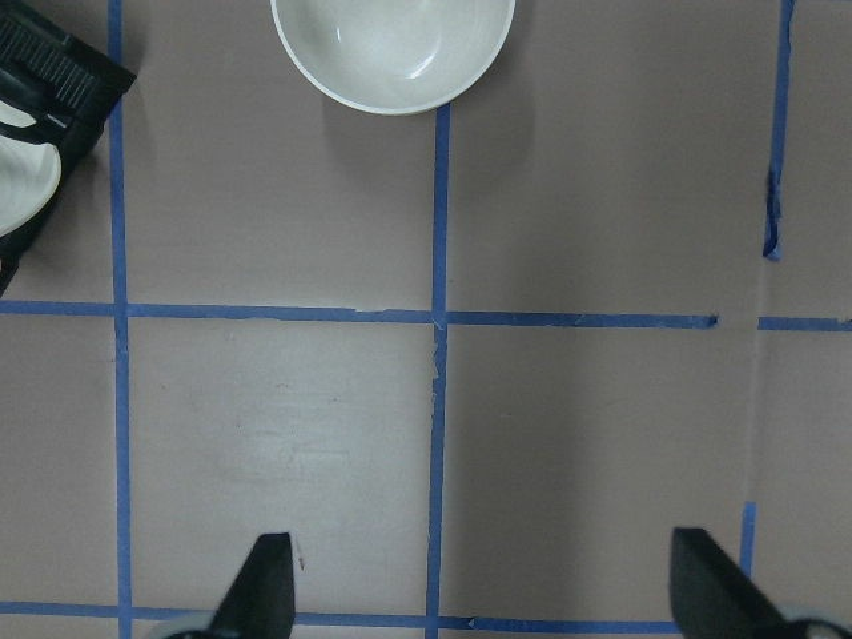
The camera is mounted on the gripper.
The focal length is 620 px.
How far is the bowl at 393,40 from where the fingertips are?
approx 378 mm

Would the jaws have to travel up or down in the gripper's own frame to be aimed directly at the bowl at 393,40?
up

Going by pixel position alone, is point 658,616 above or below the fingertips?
below

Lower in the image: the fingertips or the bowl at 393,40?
the fingertips

